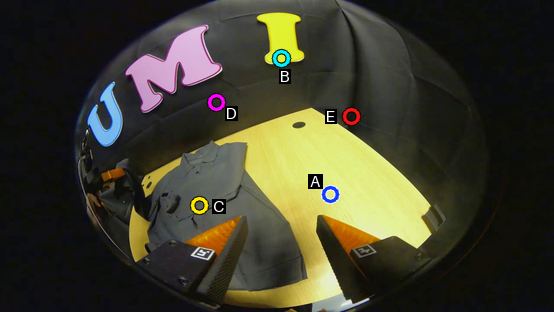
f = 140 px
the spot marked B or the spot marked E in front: The spot marked B
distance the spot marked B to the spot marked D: 0.322 meters
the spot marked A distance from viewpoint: 0.297 meters
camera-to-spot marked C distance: 0.327 meters
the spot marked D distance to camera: 0.470 meters
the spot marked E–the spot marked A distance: 0.555 meters
